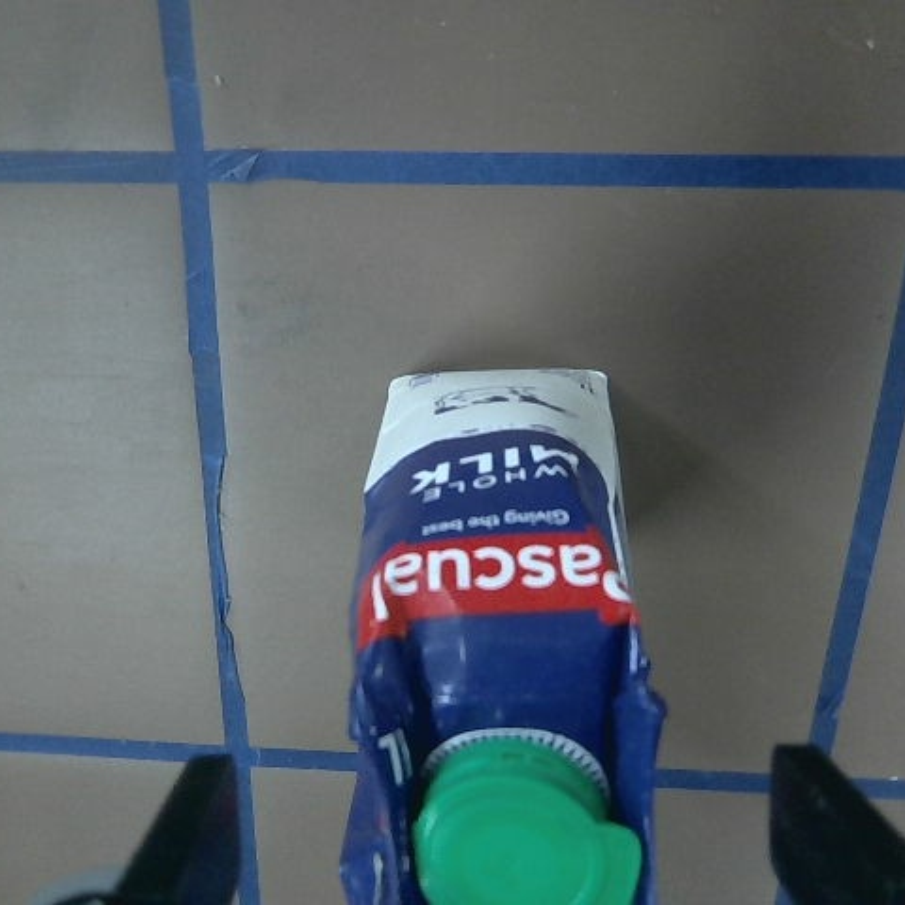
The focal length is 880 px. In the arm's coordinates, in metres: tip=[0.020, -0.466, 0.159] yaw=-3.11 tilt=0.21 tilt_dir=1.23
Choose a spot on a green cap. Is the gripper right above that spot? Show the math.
Green cap: pixel (511, 830)
Spot straight below the gripper: (498, 768)
Error right in the picture ≈ 0.002 m
Error up in the picture ≈ 0.009 m (as if seen from straight overhead; perspective puts the point's pixel below the landing spot)
Picture right, in the arm's axes = (cos(yaw), sin(yaw)) = (cos(-3.11), sin(-3.11)) = (-1.000, -0.032)
Picture up, in the arm's axes = (-sin(yaw), cos(yaw)) = (0.032, -1.000)
Move = error right × picture right + error up × picture up = 0.002 × (-1.000, -0.032) + 0.009 × (0.032, -1.000) = (-0.002, -0.009) m
Goal = tip + move = (0.020, -0.466) + (-0.002, -0.009) = (0.018, -0.475) m
Distance to move = √((-0.002)² + (-0.009)²) = 0.009 m
Lined up (within 0.02 m)? 0.009 < 0.02, so yes
